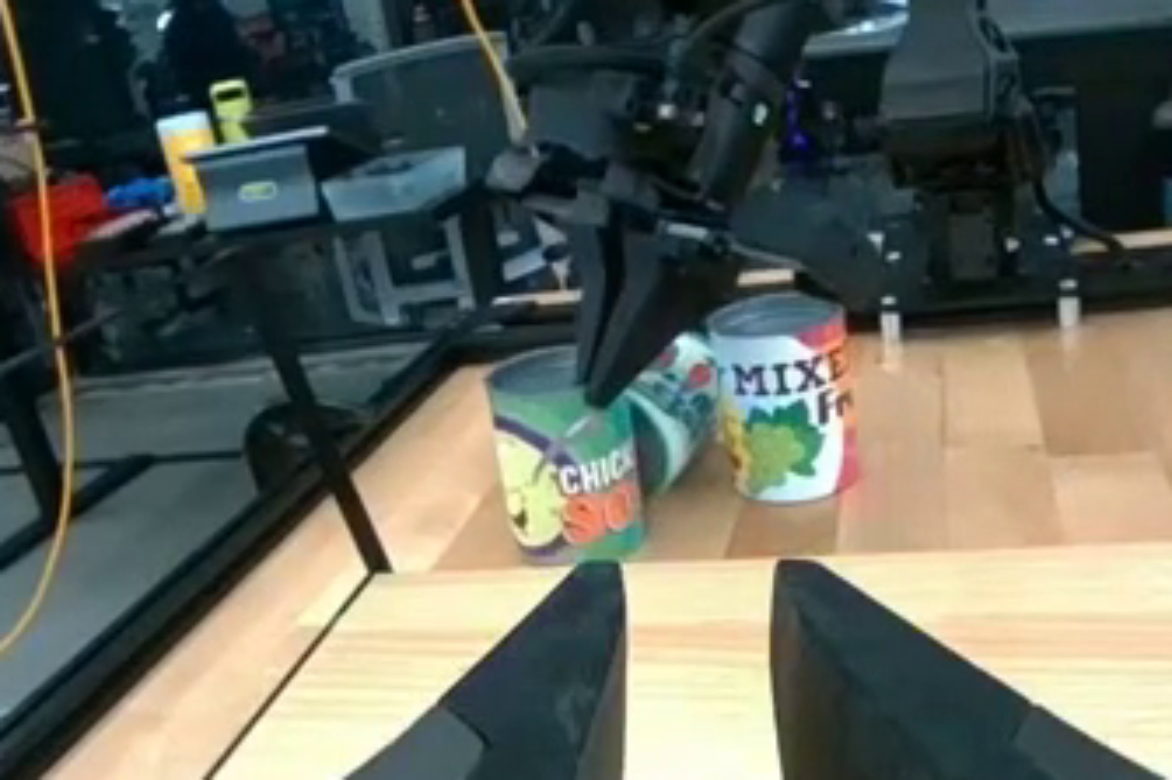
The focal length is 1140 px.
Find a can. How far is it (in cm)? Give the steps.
Location: (781, 330)
Opposite edges: (772, 294), (800, 502)
Apparent span = sqrt((800 - 772)^2 + (502 - 294)^2) = 210 px
Actual span: about 9.8 cm
Depth = focal length * actual span / apparent span = 1140 * 9.8 / 210 = 53.2 cm
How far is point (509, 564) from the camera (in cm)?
52.6
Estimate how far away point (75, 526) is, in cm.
303.3
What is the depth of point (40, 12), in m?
3.541
